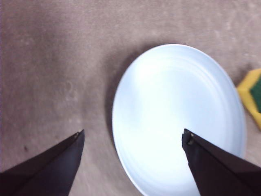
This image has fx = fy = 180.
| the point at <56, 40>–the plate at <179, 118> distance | 0.185 m |
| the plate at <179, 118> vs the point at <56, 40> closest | the point at <56, 40> |
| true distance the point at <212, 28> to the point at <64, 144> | 0.315 m |
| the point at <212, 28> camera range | 0.321 m |
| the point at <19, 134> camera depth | 0.184 m |
